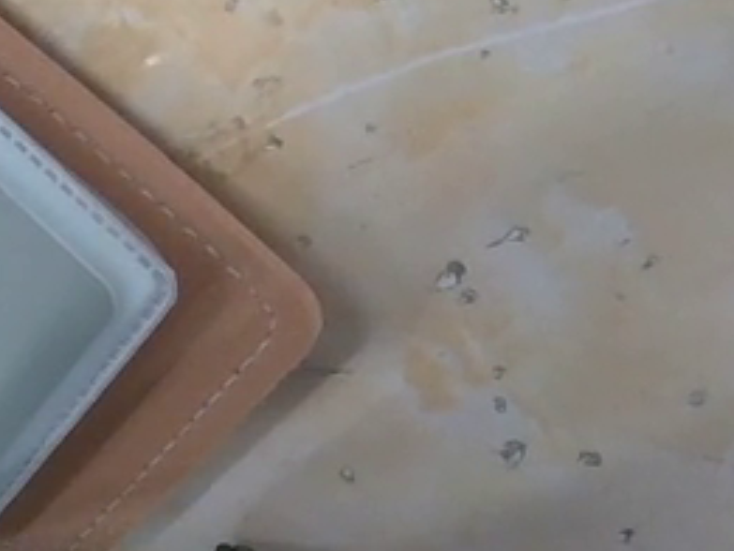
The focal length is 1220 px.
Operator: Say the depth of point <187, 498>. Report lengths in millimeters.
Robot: about 144 mm
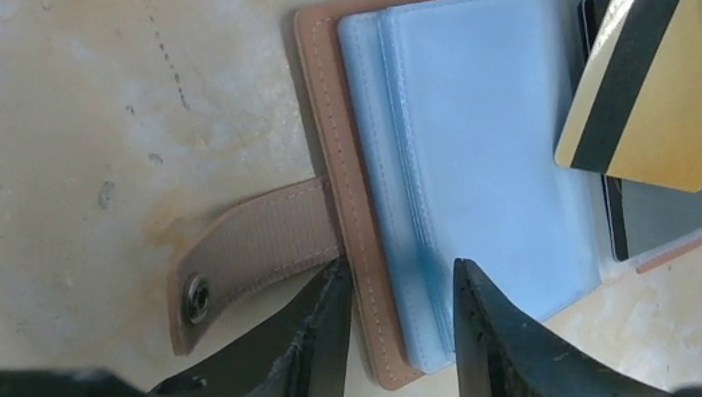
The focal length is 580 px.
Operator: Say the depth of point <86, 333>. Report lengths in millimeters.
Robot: about 133 mm
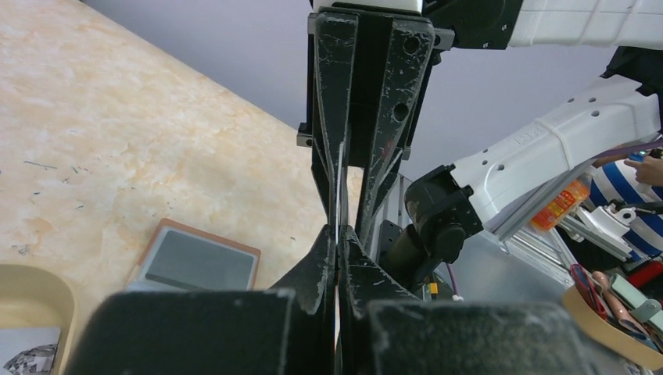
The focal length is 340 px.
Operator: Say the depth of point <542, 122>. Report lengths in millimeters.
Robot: about 366 mm
